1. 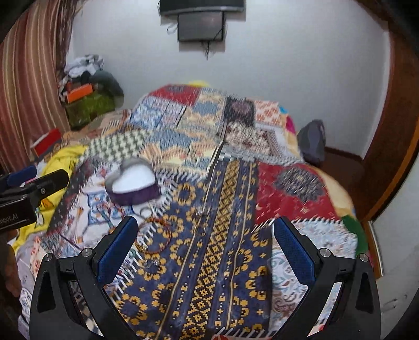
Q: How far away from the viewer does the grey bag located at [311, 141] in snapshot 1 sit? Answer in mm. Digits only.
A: 1206
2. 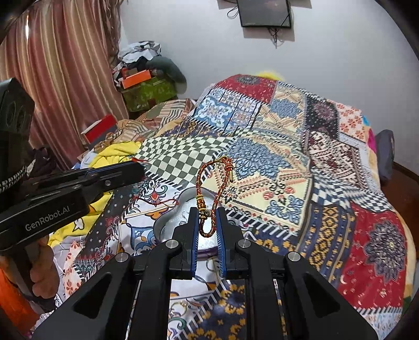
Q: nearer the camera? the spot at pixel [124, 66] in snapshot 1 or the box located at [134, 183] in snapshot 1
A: box located at [134, 183] in snapshot 1
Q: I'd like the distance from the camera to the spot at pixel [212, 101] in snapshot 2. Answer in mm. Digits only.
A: 559
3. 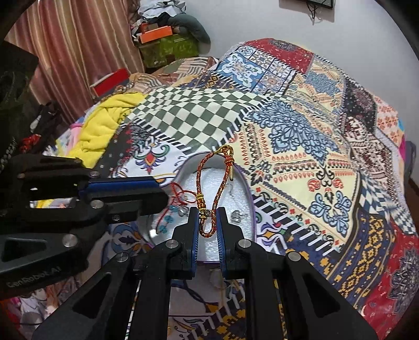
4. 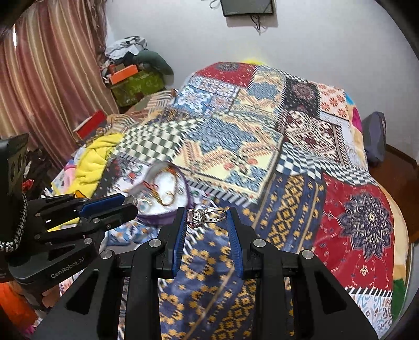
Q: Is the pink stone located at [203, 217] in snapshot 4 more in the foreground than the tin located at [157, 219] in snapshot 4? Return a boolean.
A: True
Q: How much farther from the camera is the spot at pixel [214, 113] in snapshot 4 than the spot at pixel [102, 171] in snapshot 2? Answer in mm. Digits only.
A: 398
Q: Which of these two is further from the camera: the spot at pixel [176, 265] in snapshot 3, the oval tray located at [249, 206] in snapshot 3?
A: oval tray located at [249, 206] in snapshot 3
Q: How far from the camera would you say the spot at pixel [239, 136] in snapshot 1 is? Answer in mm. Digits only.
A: 595
